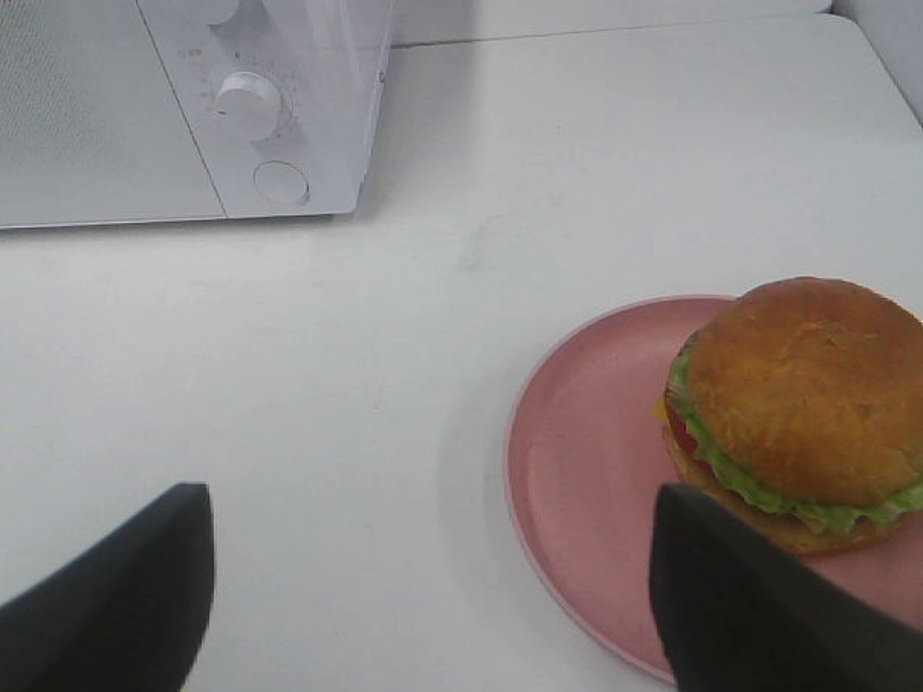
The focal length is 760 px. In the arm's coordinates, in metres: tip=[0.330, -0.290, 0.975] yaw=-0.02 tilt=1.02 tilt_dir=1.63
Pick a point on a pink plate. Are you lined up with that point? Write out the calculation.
Pink plate: at (589, 460)
Going straight down, the gripper lands: below the picture
Offset right in the picture ≈ 0.055 m
Offset up in the picture ≈ 0.134 m
Picture right, in the arm's axes = (cos(yaw), sin(yaw)) = (cos(-0.02), sin(-0.02)) = (1.000, -0.020)
Picture up, in the arm's axes = (-sin(yaw), cos(yaw)) = (0.020, 1.000)
Move = offset right * picture right + offset up * picture up = 0.055 * (1.000, -0.020) + 0.134 * (0.020, 1.000) = (0.058, 0.133) m
Target = tip + move = (0.330, -0.290) + (0.058, 0.133) = (0.388, -0.157) m
Distance to move = sqrt(0.058^2 + 0.133^2) = 0.145 m
Lined up (within 0.02 m)? 0.145 >= 0.02, so no
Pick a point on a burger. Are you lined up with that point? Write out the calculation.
Burger: at (801, 405)
Going straight down, the gripper lands: below the picture
Offset right in the picture ≈ 0.121 m
Offset up in the picture ≈ 0.100 m
Picture right, in the arm's axes = (cos(yaw), sin(yaw)) = (cos(-0.02), sin(-0.02)) = (1.000, -0.020)
Picture up, in the arm's axes = (-sin(yaw), cos(yaw)) = (0.020, 1.000)
Move = offset right * picture right + offset up * picture up = 0.121 * (1.000, -0.020) + 0.100 * (0.020, 1.000) = (0.123, 0.098) m
Target = tip + move = (0.330, -0.290) + (0.123, 0.098) = (0.453, -0.192) m
Distance to move = sqrt(0.123^2 + 0.098^2) = 0.157 m
Lined up (within 0.02 m)? 0.157 >= 0.02, so no
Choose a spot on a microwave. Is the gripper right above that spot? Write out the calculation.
Microwave: at (98, 109)
Going straight down, the gripper lands: below the picture
Offset right in the picture ≈ -0.222 m
Offset up in the picture ≈ 0.353 m
Picture right, in the arm's axes = (cos(yaw), sin(yaw)) = (cos(-0.02), sin(-0.02)) = (1.000, -0.020)
Picture up, in the arm's axes = (-sin(yaw), cos(yaw)) = (0.020, 1.000)
Move = offset right * picture right + offset up * picture up = -0.222 * (1.000, -0.020) + 0.353 * (0.020, 1.000) = (-0.215, 0.357) m
Target = tip + move = (0.330, -0.290) + (-0.215, 0.357) = (0.115, 0.067) m
Distance to move = sqrt((-0.215)^2 + 0.357^2) = 0.417 m
Lined up (within 0.02 m)? 0.417 >= 0.02, so no
